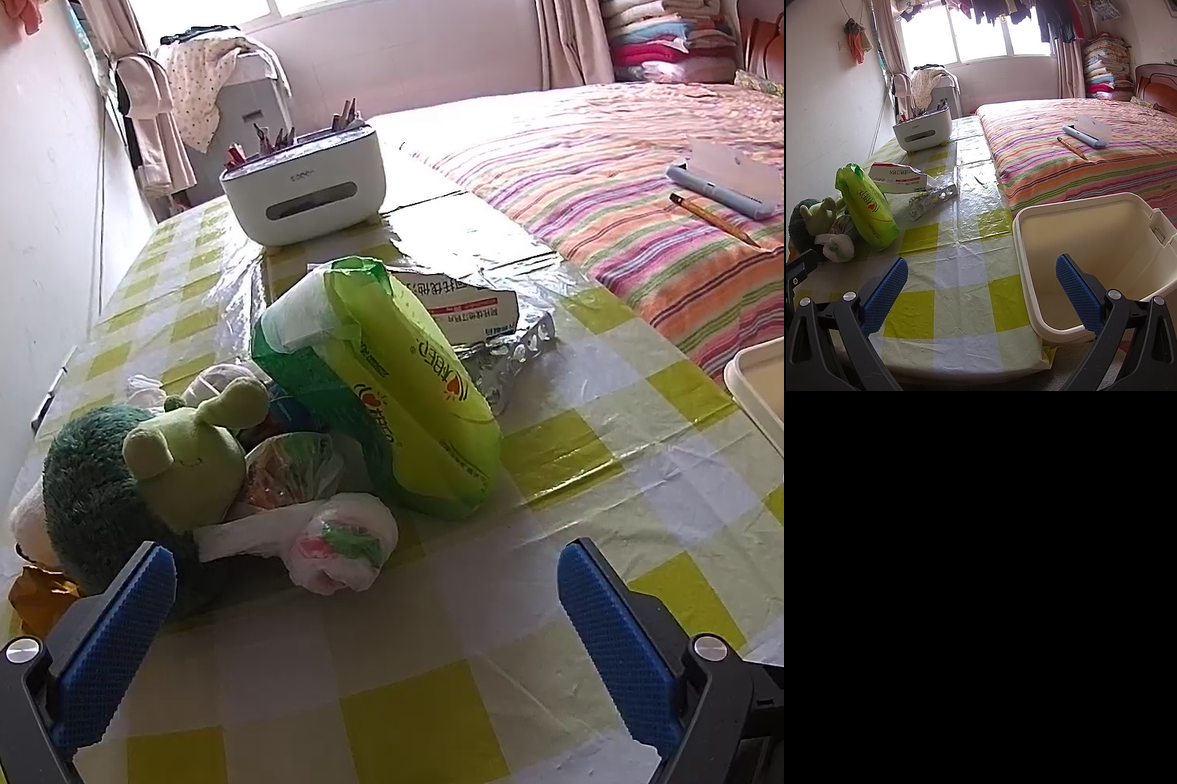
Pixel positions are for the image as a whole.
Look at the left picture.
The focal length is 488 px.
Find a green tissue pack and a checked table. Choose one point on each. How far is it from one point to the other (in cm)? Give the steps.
Green tissue pack: at (402, 404), depth ≈ 20.8 cm
Checked table: at (425, 696), depth ≈ 17.4 cm
Gap across the image ≈ 12.0 cm
Depth gap = 20.8 − 17.4 = 3.4 cm
Distance = √(gap across the image² + depth gap²) = √(12.0² + 3.4²) = 12.5 cm
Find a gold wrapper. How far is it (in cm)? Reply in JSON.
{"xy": [38, 593], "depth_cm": 20.8}
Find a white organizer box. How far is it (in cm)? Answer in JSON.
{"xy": [303, 191], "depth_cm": 52.9}
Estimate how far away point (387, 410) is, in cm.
20.4
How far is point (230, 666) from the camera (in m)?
0.204
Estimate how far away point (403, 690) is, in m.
0.178
